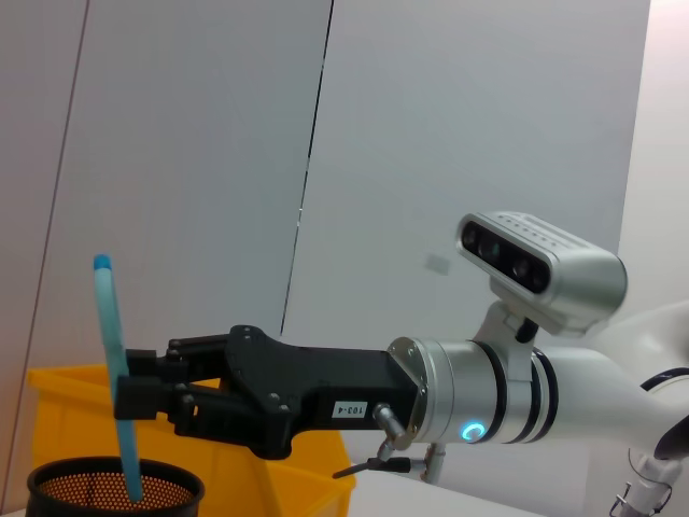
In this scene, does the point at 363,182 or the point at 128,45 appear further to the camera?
the point at 363,182

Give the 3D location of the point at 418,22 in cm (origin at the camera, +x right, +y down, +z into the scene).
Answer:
(10.7, -31.8, 87.4)

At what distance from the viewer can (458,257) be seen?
82.8 centimetres

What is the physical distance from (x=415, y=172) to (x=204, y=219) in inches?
11.59

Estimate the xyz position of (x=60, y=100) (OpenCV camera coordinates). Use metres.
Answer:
(-0.220, -0.128, 0.527)

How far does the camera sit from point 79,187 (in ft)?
1.815

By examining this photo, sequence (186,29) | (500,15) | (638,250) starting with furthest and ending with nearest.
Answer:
(638,250) > (500,15) > (186,29)

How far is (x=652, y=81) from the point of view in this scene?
2419 mm

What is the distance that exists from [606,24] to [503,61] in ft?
0.410

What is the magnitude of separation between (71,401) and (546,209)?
1.892ft

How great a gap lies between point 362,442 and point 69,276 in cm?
44.8

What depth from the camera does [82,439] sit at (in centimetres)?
46.4

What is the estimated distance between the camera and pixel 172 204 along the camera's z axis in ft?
2.173

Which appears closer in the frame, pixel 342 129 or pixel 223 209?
pixel 223 209

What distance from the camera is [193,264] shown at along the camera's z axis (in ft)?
2.309

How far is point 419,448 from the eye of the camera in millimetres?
821

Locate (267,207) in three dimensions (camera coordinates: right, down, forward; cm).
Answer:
(-8.8, -6.9, 82.9)

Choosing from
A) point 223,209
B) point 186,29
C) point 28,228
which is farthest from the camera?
point 223,209

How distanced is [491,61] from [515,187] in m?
0.166

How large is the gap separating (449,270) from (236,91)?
34.0 cm

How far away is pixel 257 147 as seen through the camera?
0.791 m

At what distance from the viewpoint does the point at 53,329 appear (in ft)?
1.792

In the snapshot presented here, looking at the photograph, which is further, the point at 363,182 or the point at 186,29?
the point at 363,182
